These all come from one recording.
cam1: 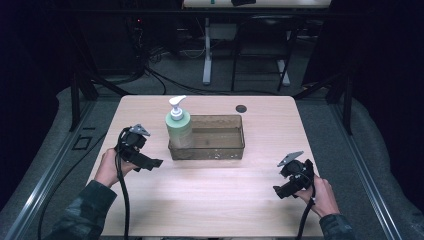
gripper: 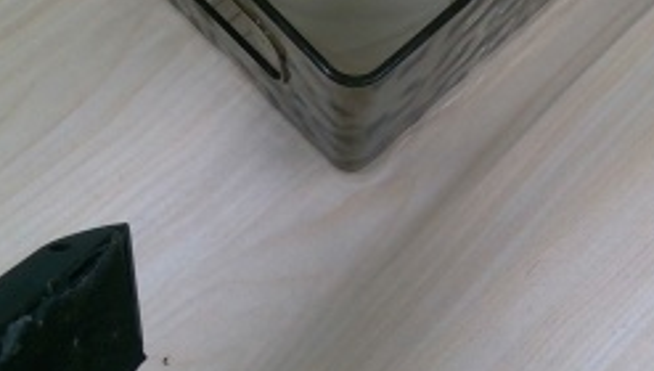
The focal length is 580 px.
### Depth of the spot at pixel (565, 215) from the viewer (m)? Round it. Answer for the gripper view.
0.22m

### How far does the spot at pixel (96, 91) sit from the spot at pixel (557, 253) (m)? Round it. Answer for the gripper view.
0.20m

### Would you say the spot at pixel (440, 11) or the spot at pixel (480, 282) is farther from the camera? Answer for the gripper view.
the spot at pixel (480, 282)

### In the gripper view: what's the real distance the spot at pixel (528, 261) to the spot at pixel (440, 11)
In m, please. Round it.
0.11m

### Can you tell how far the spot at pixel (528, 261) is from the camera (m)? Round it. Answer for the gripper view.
0.22m

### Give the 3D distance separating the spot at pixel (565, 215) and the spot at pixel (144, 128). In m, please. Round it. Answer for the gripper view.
0.18m

